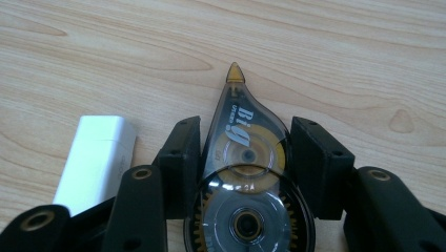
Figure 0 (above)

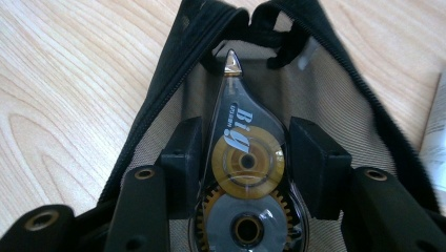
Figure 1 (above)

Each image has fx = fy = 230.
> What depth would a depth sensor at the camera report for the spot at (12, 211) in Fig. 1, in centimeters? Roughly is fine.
about 14 centimeters
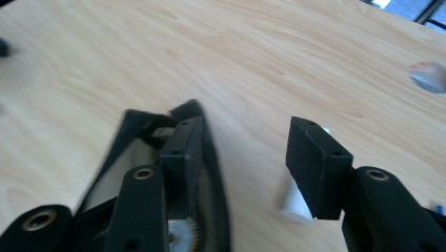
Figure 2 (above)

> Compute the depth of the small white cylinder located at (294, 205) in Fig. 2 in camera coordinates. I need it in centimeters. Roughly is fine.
about 18 centimeters
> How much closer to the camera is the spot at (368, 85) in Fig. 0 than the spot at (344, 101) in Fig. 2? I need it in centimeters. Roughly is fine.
13 centimeters
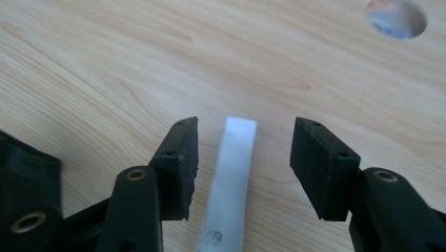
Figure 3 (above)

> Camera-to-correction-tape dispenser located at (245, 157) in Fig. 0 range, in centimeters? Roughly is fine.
about 8 centimeters
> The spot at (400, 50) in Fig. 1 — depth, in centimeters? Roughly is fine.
about 16 centimeters
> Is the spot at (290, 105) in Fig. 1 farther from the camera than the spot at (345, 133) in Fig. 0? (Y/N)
Y
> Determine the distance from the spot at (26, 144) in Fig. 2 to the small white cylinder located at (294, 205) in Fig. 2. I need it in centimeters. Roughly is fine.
about 28 centimeters
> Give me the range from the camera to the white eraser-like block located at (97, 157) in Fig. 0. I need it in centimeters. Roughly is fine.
about 9 centimeters
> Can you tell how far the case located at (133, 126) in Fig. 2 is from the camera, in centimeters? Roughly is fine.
about 18 centimeters
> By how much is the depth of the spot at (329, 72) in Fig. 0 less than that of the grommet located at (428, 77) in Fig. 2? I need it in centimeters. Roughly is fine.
14 centimeters
